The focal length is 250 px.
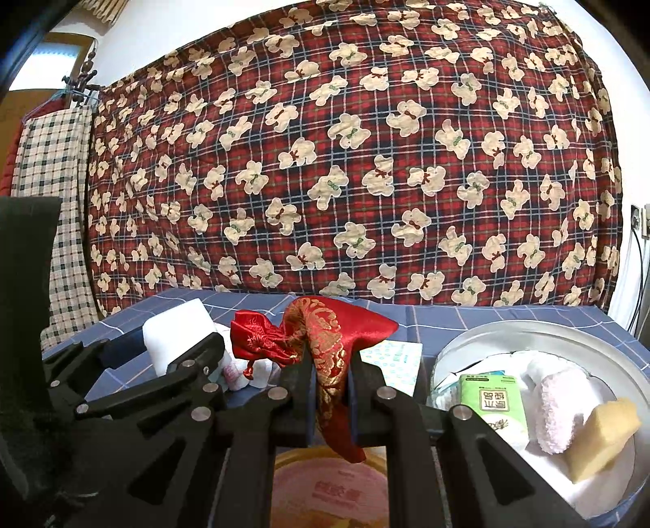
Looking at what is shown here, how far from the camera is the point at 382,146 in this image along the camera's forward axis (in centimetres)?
39.5

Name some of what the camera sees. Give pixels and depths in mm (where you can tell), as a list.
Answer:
- block (179, 333): 147 mm
- yellow sponge (601, 435)
- pink towel (555, 410)
- dotted packet (396, 362): 209 mm
- metal basin (528, 329): 234 mm
- green tissue pack (494, 400): 125 mm

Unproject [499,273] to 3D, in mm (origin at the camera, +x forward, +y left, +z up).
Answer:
(433, -358, 14)

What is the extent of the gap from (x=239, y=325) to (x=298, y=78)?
0.519 meters

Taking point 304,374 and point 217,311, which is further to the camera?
point 217,311

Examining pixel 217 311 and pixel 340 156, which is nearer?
pixel 340 156

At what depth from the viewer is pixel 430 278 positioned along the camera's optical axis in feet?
1.546

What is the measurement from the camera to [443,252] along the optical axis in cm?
45.2

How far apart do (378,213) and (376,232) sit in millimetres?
36

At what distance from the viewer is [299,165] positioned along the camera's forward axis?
0.429 m

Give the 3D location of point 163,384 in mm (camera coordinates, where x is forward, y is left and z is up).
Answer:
(85, 72, -46)

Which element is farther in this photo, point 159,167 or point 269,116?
point 159,167

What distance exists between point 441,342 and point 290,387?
0.317 m

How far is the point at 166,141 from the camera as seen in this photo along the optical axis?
0.468m

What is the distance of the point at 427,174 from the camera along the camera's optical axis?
40.1cm

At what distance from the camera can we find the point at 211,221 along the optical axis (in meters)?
0.508

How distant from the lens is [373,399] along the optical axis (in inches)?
2.97

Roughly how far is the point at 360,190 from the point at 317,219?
9.9 centimetres
